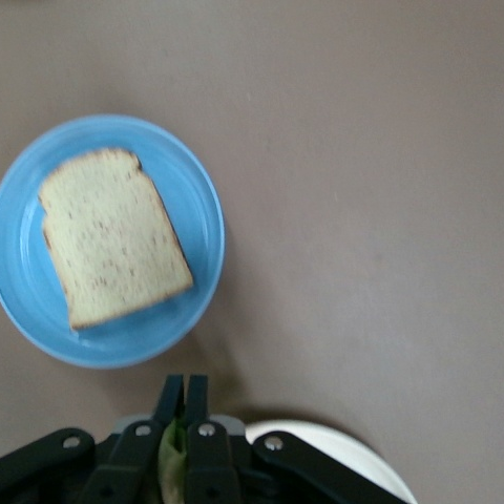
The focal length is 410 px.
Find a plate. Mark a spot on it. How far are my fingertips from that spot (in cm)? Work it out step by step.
Where the fingertips would meet: pixel (187, 401), depth ≈ 16.4 cm
Plate: pixel (26, 284), depth ≈ 33.6 cm
Ahead = object depth − fingertip depth = 33.6 − 16.4 = 17.2 cm
Right of the fingertips ≈ -14.5 cm
Down from the fingertips ≈ -3.5 cm
Total distance = √(ahead² + right² + down²) = √(17.2² + (-14.5)² + (-3.5)²) = 22.8 cm
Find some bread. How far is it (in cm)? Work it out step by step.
Location: (112, 244)
Edges: (79, 157), (134, 310)
Apparent size = √((134 − 79)² + (310 − 157)²) = 163 px
Actual size ≈ 13.3 cm
Depth = focal length × actual size / apparent size = 410 × 13.3 / 163 = 33.5 cm
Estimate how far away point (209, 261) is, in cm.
31.7
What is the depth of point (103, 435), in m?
0.339
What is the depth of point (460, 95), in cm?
31.0
